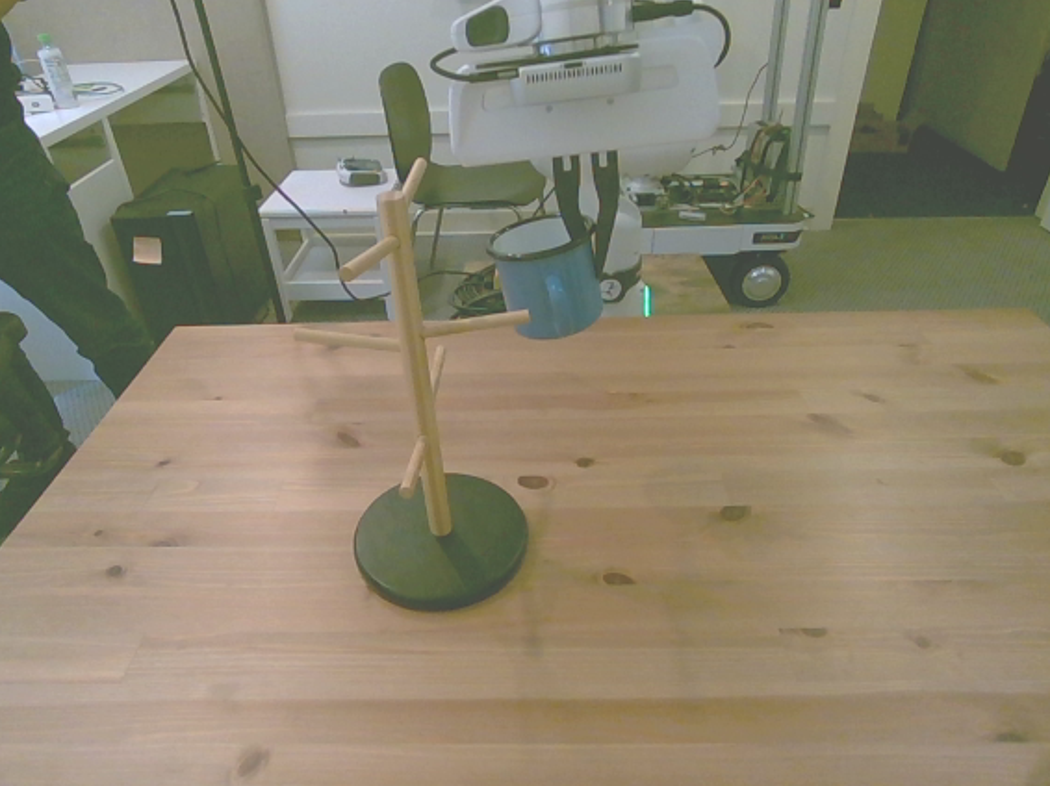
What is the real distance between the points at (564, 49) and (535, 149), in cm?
7.4
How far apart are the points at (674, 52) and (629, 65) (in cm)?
3.1
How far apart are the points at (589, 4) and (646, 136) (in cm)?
10.1
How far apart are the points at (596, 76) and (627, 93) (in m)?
0.03
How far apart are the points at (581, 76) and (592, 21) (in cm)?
4.5
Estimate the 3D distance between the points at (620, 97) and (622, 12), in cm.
5.6
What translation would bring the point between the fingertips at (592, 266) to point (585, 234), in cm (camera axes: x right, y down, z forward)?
-0.9, -2.2, -2.1
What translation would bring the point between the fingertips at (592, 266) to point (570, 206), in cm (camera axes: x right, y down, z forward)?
-2.1, -4.2, -2.8
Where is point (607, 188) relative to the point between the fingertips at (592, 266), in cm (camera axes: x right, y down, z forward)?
0.7, -5.5, -3.8
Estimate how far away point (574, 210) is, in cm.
57.4
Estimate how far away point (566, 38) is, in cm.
49.4
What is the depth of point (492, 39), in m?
0.51
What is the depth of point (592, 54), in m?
0.51
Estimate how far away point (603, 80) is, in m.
0.53
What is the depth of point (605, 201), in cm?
56.8
